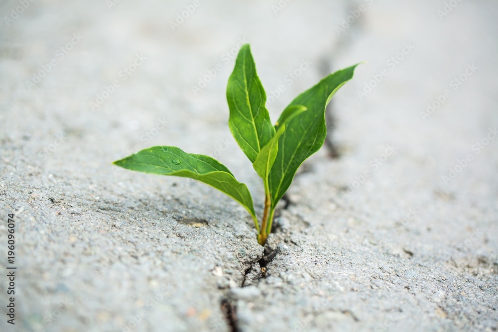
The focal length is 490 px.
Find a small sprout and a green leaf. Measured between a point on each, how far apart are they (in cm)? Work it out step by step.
Small sprout: at (254, 140), depth ≈ 17.3 cm
Green leaf: at (304, 132), depth ≈ 17.5 cm
Difference across the image ≈ 1.8 cm
Depth difference = 17.5 − 17.3 = 0.2 cm
Total distance = √(difference across the image² + depth difference²) = √(1.8² + 0.2²) = 1.8 cm
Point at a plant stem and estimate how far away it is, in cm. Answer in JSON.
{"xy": [265, 215], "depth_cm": 18.5}
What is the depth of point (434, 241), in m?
0.20
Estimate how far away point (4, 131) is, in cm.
21.8
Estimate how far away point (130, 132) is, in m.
0.24
